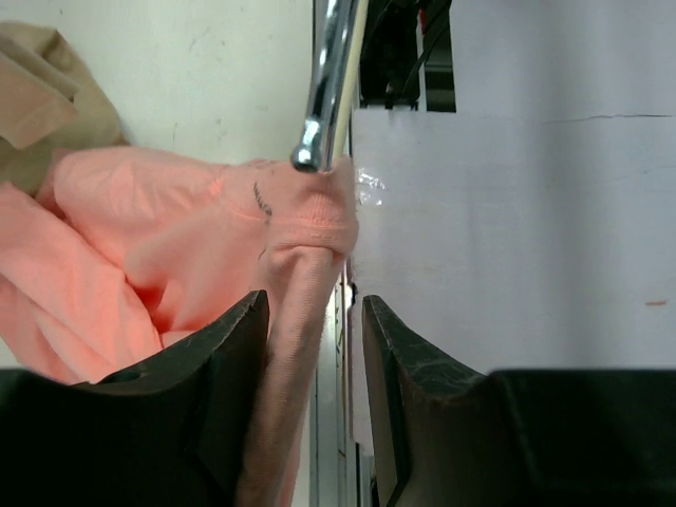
The beige garment near (38, 85), left of the hand or right of it?
Options: right | left
Answer: left
Robot, how far forward along the gripper's axis is the beige garment near (38, 85) from your fingertips?
Options: 8.2in | 16.7in | 34.0in | 4.0in
Answer: 8.2in
